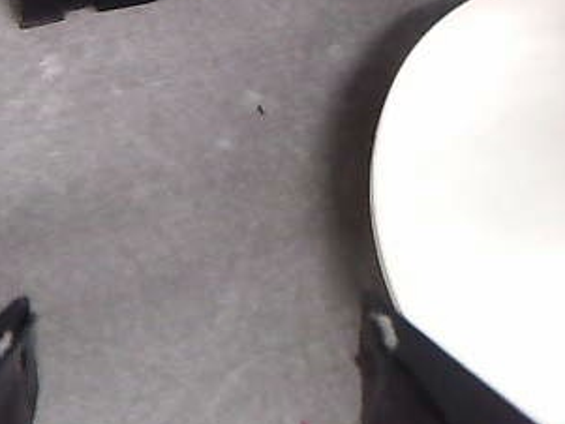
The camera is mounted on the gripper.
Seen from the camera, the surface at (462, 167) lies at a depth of 33.4 cm.
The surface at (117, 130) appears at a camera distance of 30.6 cm.
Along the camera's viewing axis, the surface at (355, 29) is 34.8 cm out.
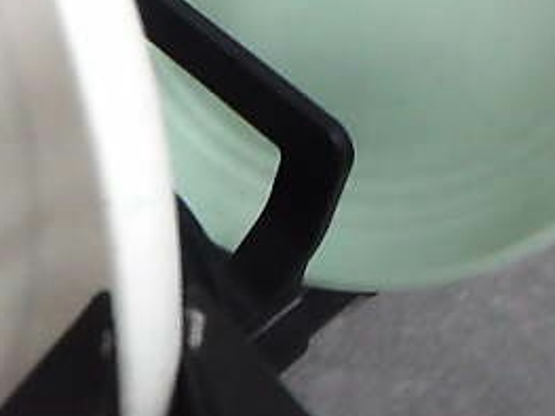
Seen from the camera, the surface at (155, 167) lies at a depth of 9.7 cm.
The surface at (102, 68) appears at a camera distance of 9.3 cm.
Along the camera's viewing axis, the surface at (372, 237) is 24.5 cm out.
